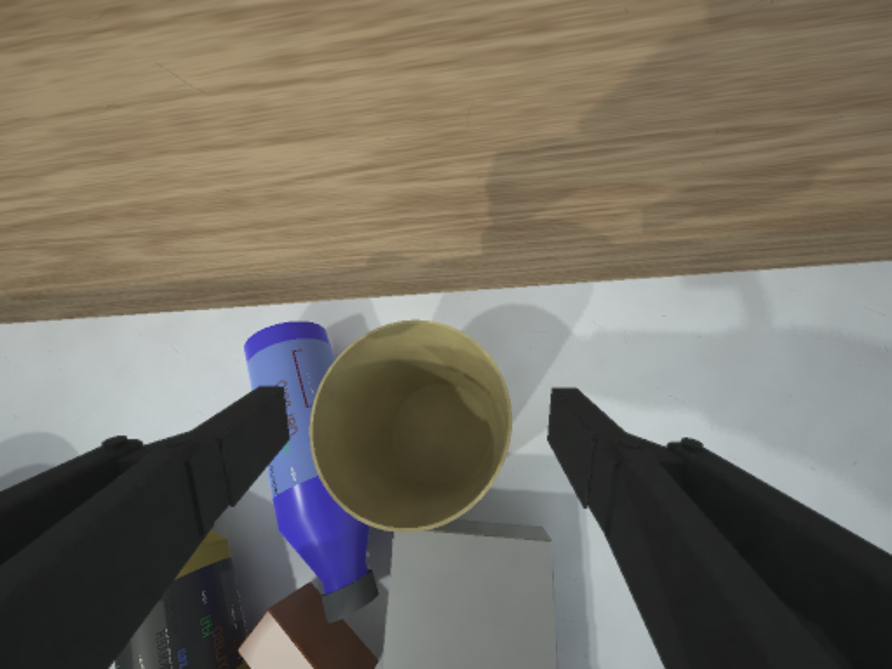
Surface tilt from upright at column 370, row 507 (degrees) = 2
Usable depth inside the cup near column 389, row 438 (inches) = 3.9
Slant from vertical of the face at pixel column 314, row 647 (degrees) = 0
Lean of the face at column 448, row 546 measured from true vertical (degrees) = 90
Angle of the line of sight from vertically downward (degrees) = 22
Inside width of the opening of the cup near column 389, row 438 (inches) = 3.7
